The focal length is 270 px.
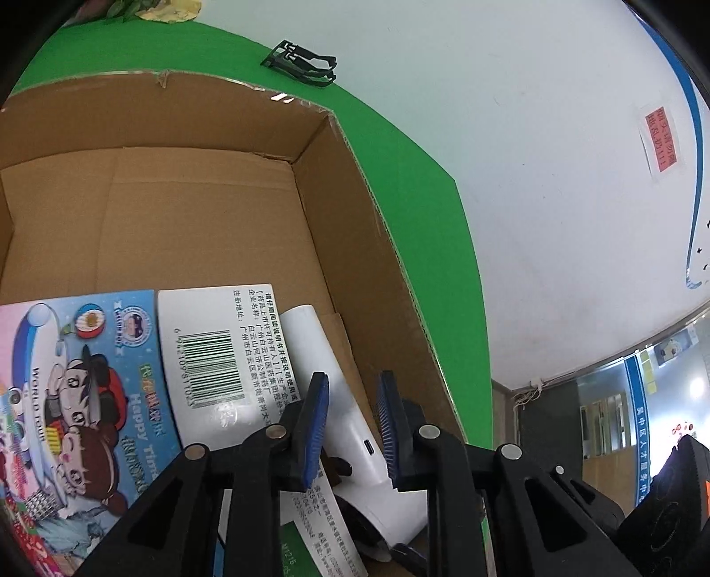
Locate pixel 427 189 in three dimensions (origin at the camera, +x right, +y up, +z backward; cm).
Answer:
(14.5, 23.3, -49.6)

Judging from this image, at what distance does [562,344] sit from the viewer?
53.91 inches

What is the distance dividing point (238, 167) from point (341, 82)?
502mm

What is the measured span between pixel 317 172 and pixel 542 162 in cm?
70.6

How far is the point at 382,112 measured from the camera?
55.2 centimetres

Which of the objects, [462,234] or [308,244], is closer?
[308,244]

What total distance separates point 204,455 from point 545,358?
206.1 centimetres

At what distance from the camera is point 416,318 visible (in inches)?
6.95

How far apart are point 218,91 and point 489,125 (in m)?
0.655

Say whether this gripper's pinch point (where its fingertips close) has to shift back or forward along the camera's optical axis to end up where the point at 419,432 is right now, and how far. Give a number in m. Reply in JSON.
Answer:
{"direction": "back", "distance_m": 0.053}

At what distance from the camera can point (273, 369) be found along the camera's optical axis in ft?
0.430

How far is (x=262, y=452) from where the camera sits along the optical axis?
0.067 metres

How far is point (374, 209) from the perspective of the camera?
0.195m

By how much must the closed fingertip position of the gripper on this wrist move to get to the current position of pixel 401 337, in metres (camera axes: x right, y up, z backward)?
(0.032, 0.014, -0.055)

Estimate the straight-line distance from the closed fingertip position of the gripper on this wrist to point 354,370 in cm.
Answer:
8.2

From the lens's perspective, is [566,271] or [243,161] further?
[566,271]

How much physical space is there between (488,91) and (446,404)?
0.691m

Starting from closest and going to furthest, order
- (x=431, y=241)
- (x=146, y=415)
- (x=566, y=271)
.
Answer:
(x=146, y=415) → (x=431, y=241) → (x=566, y=271)

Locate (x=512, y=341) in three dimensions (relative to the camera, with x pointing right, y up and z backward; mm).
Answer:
(931, -206, -1413)

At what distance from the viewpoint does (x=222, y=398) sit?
11.0cm

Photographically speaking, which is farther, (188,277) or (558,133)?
(558,133)

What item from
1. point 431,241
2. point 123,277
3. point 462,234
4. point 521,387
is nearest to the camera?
point 123,277

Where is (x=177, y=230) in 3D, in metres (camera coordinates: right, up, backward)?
(-0.125, 0.054, -0.159)

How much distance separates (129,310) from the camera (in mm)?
96

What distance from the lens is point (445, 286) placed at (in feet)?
1.238

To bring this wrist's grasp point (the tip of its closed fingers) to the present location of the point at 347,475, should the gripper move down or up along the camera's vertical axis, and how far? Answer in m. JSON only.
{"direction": "down", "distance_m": 0.061}

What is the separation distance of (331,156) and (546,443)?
8.917 feet
